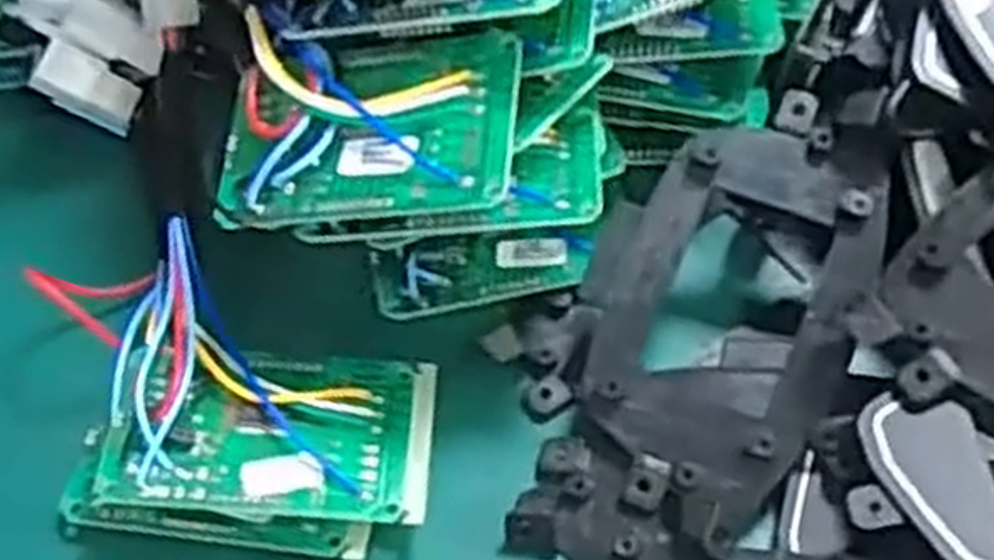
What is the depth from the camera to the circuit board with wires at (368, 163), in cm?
31.8
